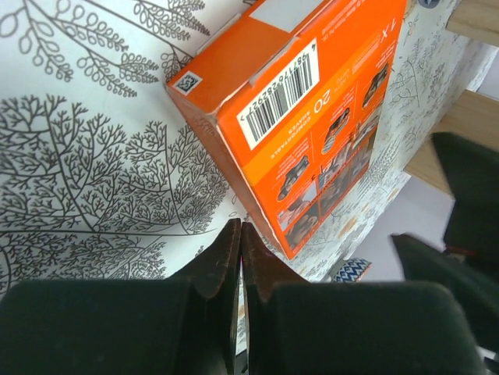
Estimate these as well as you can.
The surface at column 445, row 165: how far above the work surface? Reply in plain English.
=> It's 6.9 cm up.
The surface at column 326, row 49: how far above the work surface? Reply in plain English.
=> It's 2.5 cm up.
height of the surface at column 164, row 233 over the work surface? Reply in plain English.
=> Its height is 0.0 cm.
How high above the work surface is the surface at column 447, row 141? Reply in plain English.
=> Its height is 6.2 cm.
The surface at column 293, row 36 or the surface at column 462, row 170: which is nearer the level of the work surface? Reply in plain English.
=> It's the surface at column 293, row 36.
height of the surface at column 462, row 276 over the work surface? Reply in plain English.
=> It's 11.0 cm up.
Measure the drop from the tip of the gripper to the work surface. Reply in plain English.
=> I'd estimate 1.7 cm.
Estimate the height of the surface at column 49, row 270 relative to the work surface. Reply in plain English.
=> It's 0.0 cm up.
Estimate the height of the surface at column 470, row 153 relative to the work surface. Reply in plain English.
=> Its height is 7.7 cm.
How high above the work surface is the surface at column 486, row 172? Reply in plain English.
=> It's 9.1 cm up.
